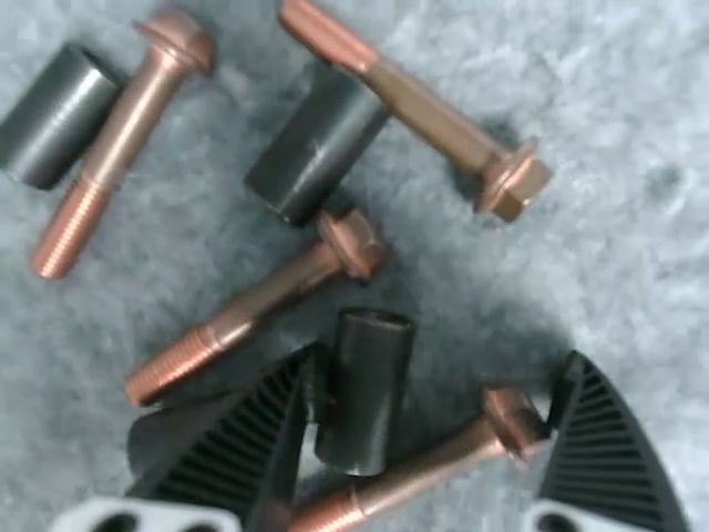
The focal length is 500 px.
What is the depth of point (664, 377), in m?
0.122
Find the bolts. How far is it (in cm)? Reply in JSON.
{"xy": [248, 310], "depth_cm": 12.2}
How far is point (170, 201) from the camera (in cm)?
13.2
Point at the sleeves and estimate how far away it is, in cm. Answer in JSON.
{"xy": [360, 388], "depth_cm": 11.0}
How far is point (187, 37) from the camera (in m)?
0.120
